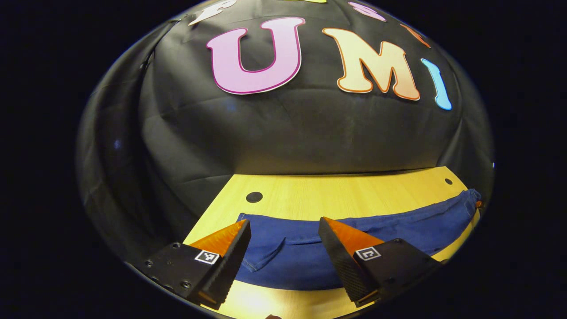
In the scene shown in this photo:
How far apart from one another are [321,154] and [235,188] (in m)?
0.315

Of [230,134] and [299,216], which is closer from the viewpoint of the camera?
[299,216]

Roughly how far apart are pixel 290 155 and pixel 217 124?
26.9 cm

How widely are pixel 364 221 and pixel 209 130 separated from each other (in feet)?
1.805

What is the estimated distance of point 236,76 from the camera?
0.319 metres

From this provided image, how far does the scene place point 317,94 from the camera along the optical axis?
1.103 feet

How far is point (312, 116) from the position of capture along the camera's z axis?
0.376 m

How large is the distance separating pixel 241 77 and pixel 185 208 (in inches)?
27.72

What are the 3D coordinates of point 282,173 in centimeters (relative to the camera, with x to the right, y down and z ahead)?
(-0.2, 4.4, 50.4)

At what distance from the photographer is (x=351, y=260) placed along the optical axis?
0.204 feet

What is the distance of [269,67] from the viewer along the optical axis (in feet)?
0.987

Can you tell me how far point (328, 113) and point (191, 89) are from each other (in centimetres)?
44.2

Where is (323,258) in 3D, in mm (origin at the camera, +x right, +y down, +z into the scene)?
(77, 211, 205)

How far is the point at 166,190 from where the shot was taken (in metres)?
0.486

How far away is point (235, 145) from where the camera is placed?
1.494 ft

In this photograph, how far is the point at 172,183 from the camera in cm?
50.6

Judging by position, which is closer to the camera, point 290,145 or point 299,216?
point 299,216

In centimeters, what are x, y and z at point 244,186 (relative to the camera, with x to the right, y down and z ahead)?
(-13.2, 9.5, 46.9)

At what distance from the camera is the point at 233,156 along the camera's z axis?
0.481m

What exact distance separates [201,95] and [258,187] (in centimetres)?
39.6

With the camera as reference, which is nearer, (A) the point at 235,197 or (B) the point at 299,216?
(B) the point at 299,216
